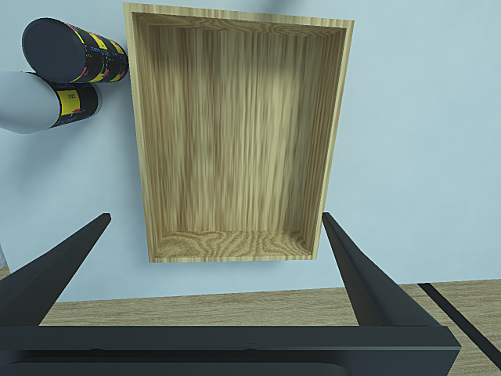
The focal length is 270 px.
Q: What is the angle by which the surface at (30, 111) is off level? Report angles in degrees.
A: 67
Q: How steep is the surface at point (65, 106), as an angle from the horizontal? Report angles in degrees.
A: 90
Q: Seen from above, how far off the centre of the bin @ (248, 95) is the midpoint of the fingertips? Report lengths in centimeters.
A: 3.8
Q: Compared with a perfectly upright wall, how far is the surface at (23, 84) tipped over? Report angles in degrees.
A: 23
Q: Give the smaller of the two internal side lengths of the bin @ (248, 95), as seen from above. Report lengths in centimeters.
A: 23.1
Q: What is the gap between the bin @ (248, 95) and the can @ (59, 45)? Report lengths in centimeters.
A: 2.4
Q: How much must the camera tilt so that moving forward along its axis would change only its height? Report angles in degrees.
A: 22
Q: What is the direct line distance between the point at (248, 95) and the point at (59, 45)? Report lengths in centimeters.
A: 22.5
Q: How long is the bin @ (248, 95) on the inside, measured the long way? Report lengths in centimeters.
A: 30.1
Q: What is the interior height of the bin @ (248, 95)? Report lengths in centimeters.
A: 7.6
